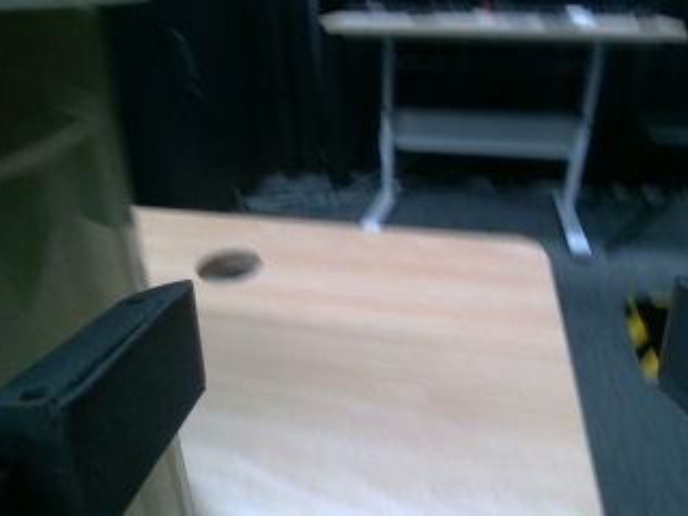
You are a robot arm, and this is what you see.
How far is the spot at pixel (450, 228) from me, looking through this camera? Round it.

178 cm

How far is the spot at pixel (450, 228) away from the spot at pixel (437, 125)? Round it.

43 cm

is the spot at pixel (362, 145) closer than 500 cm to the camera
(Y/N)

Y

